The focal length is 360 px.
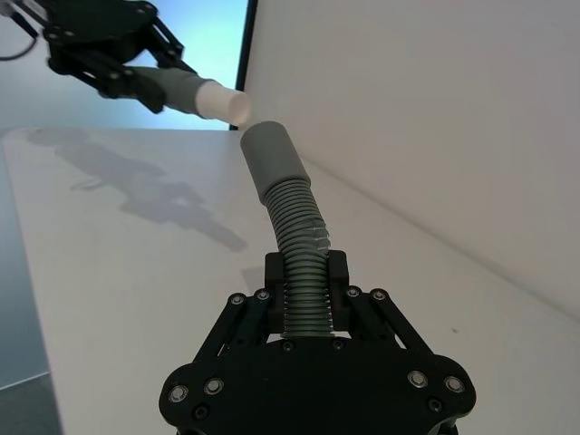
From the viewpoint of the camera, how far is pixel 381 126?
515 millimetres

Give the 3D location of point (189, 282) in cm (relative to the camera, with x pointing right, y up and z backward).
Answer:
(-8.7, -5.5, -30.4)

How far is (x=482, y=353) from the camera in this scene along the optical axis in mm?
283

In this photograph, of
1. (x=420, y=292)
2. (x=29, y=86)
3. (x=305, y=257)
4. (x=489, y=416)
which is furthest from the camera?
(x=29, y=86)

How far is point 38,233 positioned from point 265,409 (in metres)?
0.326

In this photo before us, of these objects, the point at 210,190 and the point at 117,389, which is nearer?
the point at 117,389

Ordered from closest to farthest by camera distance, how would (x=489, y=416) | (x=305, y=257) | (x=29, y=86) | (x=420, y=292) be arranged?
(x=305, y=257), (x=489, y=416), (x=420, y=292), (x=29, y=86)

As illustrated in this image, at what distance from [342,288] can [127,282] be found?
0.211 metres

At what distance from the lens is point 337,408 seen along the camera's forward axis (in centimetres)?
9.3

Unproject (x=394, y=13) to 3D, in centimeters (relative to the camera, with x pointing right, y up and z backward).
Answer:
(13.7, 27.2, -46.9)

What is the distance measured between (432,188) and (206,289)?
1.043ft

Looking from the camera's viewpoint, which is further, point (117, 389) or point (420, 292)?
point (420, 292)

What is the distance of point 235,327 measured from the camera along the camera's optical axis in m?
0.137

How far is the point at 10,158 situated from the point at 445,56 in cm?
55.0

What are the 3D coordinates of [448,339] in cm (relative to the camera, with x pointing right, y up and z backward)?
(12.9, -10.1, -29.2)

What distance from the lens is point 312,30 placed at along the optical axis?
1.972 feet

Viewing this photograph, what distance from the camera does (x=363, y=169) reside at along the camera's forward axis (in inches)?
21.84

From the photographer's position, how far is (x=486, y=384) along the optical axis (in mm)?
259

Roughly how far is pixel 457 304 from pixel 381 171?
247mm

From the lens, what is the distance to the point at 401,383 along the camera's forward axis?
10.0 cm

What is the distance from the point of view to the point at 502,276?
0.387m

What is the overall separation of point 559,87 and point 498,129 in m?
0.064

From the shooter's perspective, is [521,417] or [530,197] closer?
[521,417]
